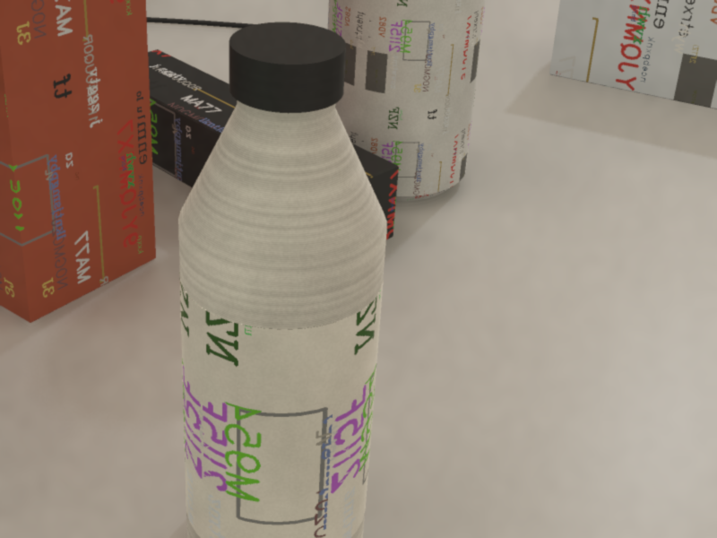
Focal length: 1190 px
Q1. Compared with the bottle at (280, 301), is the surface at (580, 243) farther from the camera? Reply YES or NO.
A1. YES

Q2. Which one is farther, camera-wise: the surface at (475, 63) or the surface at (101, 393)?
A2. surface at (475, 63)

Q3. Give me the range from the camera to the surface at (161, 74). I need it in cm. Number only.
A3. 62.0

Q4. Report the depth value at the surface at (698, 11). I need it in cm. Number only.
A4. 69.8

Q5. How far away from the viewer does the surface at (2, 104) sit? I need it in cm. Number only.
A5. 43.9

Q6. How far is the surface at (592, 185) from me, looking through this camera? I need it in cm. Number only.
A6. 62.5

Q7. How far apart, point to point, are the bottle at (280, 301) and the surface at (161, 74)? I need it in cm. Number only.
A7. 33.8

